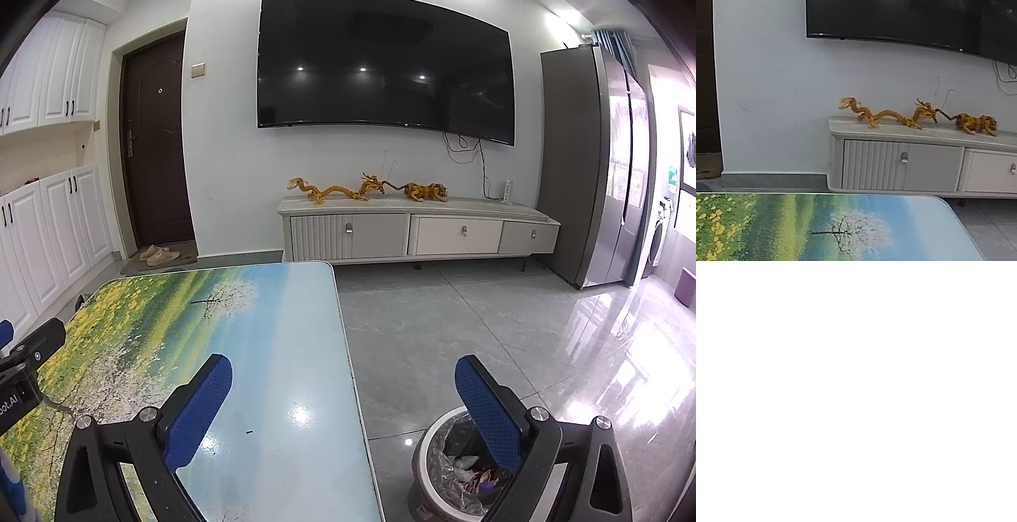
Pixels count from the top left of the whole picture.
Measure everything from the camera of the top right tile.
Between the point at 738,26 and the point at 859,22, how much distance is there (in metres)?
0.612

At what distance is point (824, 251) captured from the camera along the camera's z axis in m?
0.372

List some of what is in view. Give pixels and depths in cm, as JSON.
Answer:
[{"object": "printed meadow-and-blossom landscape", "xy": [760, 257], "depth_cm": 34.4}]

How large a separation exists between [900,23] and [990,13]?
1.831ft

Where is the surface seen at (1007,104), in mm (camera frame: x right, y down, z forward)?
(936, -204, 1645)

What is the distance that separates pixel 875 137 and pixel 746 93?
28.23 inches

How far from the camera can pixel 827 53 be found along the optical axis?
1466mm

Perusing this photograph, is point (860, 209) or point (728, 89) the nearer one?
point (860, 209)

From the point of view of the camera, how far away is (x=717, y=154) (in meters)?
2.065

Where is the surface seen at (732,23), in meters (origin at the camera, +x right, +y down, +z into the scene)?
(-0.607, -0.589, 1.381)

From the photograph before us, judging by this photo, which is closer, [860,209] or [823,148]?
[860,209]

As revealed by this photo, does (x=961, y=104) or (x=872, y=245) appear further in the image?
(x=961, y=104)

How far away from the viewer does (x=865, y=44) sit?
1.473 metres

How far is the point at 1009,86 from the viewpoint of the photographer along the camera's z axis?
63.80 inches

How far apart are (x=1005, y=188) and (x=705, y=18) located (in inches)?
89.50

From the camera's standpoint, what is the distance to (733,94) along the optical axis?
146.5cm

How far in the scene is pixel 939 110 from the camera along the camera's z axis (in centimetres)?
150.5

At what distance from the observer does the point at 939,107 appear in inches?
62.36
